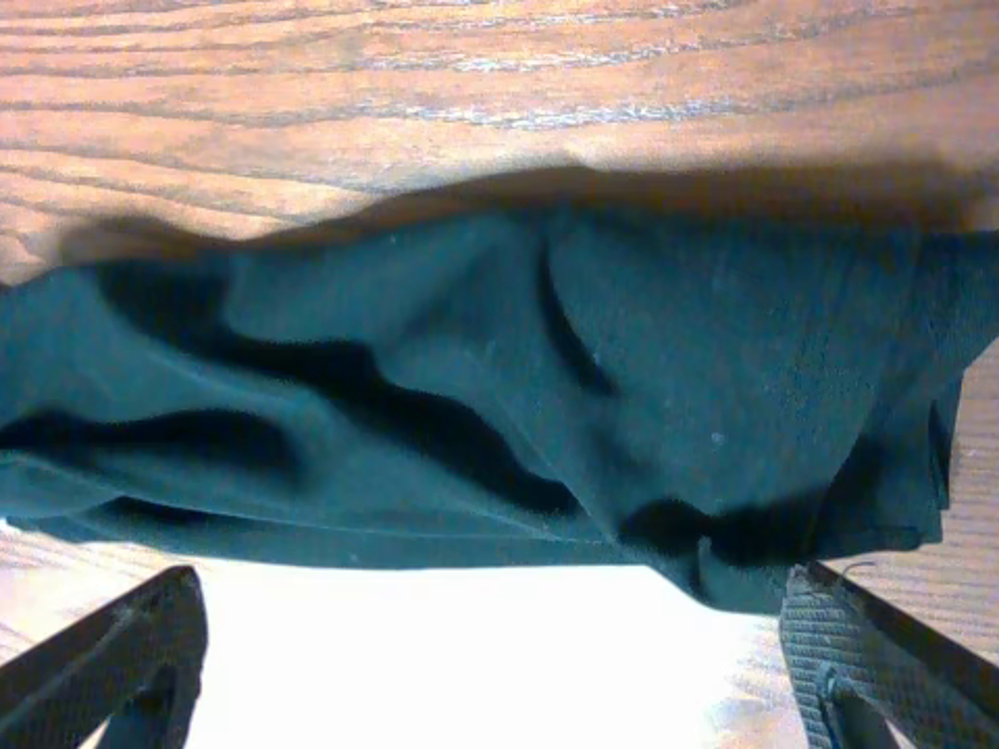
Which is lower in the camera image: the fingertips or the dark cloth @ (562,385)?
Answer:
the fingertips
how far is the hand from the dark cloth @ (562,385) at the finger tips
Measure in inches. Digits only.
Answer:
4.4
